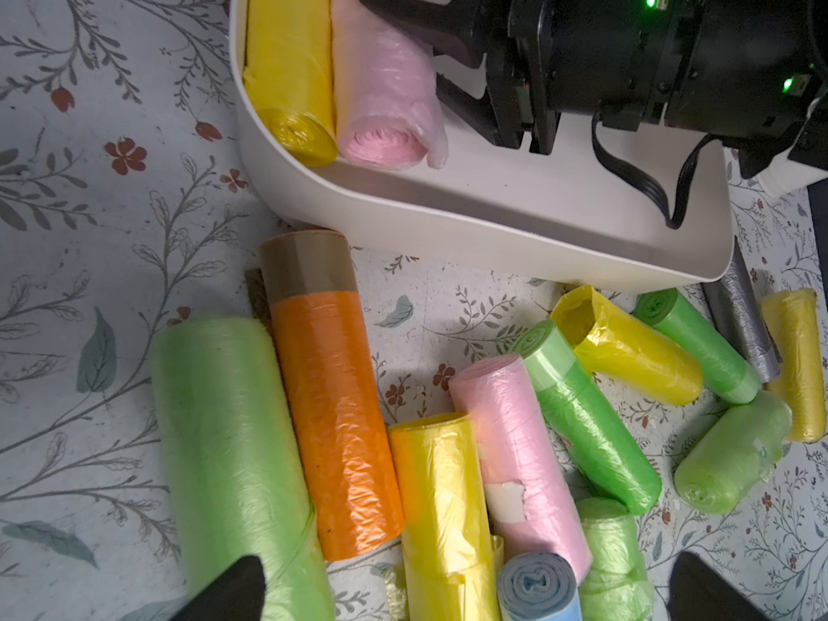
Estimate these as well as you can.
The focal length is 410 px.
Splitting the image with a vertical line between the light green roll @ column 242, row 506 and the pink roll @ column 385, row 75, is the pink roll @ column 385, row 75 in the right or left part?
Right.
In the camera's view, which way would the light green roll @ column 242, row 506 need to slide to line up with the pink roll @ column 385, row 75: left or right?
Right.
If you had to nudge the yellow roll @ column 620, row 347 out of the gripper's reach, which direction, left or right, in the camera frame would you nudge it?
Right.
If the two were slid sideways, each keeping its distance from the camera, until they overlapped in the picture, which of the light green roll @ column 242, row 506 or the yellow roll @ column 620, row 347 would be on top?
The light green roll.
